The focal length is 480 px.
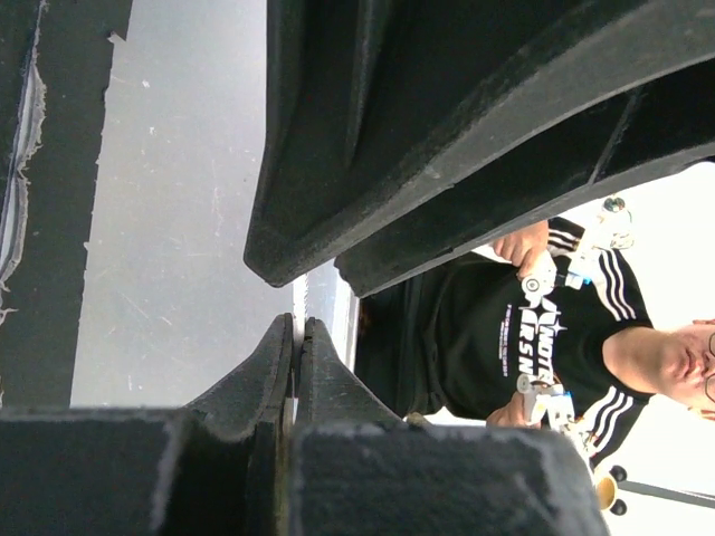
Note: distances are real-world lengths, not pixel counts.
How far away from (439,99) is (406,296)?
0.990m

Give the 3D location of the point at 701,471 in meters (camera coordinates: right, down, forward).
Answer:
(1.294, 0.771, 1.899)

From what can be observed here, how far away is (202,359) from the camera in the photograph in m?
0.415

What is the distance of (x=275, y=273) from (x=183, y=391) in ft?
1.104

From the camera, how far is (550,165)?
95 millimetres

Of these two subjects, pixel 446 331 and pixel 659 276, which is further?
pixel 659 276

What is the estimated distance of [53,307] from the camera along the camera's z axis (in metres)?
0.285

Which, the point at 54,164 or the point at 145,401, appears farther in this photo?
the point at 145,401

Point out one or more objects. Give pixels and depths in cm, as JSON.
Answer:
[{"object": "person", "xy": [632, 346], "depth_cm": 88.1}]

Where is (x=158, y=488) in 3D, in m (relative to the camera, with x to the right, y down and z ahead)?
(-0.014, 0.015, 0.032)

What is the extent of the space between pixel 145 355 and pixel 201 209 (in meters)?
0.131

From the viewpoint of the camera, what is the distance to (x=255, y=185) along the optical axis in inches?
18.76

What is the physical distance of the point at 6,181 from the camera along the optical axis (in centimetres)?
26.1

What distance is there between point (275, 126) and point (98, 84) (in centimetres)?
28.1

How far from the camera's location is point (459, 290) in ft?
3.425

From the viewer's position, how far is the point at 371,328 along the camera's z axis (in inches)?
41.69

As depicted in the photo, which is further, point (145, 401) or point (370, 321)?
point (370, 321)

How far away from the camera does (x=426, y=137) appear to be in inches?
2.92
